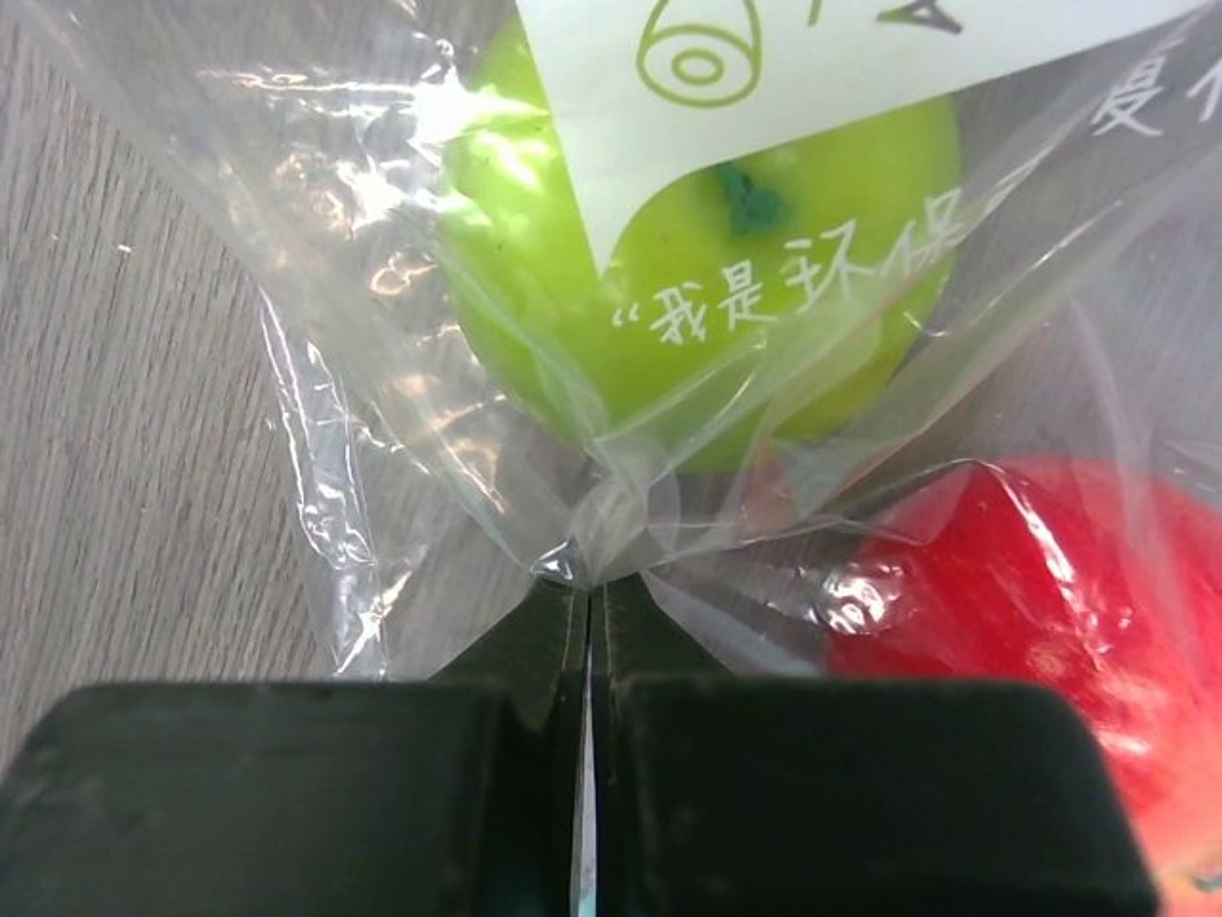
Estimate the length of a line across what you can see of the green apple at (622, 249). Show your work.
True size ~ 7.3 cm
Edges: (442, 218), (935, 305)
Size in pixels = sqrt((935 - 442)**2 + (305 - 218)**2) = 501 px
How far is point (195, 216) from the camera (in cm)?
14.9
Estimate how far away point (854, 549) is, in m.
0.156
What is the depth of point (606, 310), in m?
0.097
